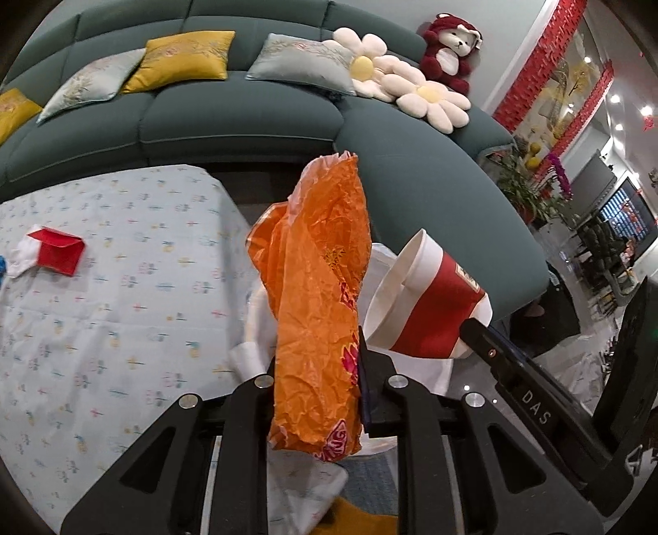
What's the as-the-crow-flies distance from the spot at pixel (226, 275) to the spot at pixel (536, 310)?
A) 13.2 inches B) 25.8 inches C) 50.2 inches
C) 50.2 inches
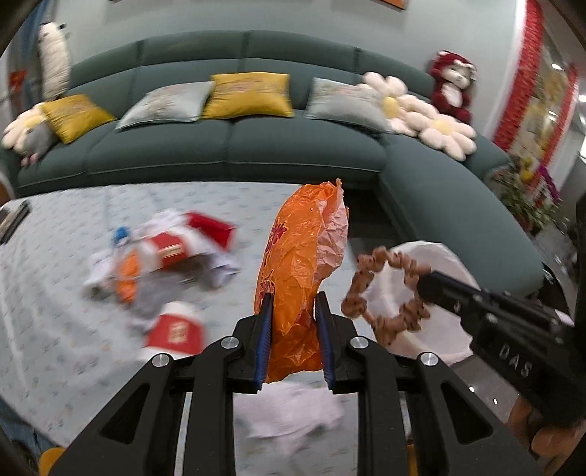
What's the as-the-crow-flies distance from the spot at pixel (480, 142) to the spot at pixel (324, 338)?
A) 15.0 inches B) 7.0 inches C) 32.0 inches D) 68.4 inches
D) 68.4 inches
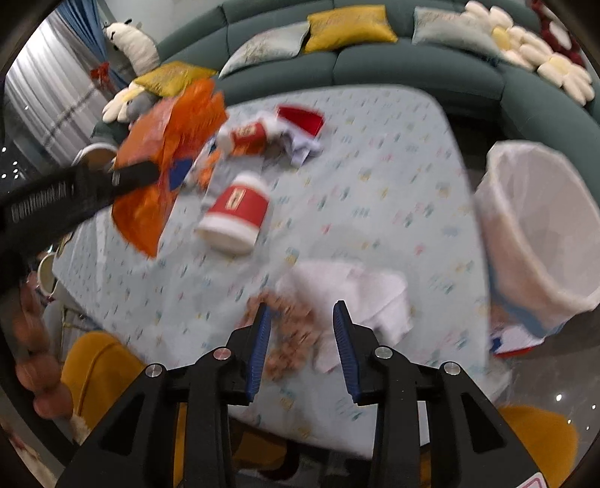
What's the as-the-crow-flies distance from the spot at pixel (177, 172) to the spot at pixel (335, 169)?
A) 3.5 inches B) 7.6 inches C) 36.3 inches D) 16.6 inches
B) 7.6 inches
